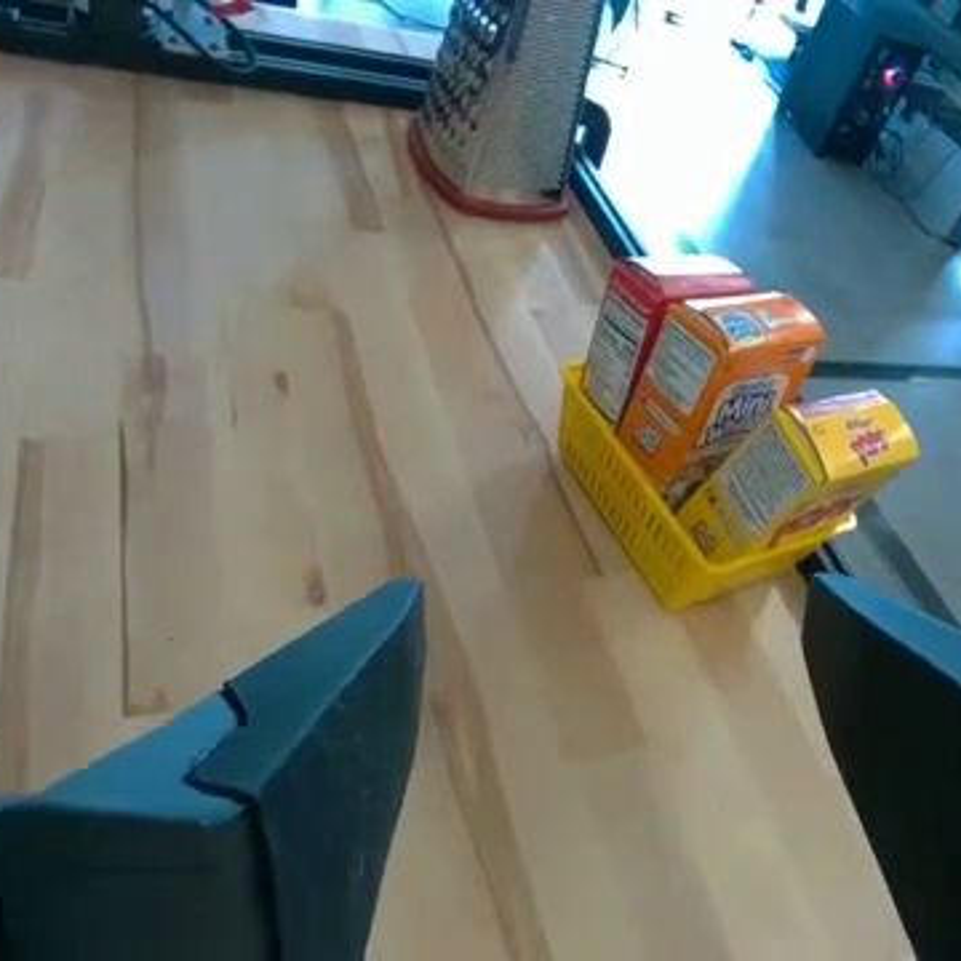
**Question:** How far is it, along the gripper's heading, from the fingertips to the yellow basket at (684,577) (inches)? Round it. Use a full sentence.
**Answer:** The fingertips would draw even with the yellow basket at (684,577) after a forward move of 12 inches.

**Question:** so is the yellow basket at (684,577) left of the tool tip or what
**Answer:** no

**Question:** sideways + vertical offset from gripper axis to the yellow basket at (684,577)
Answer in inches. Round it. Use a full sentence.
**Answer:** Aligning the claw with the yellow basket at (684,577) in the gripper's frame takes 2 inches right and 6 inches down.

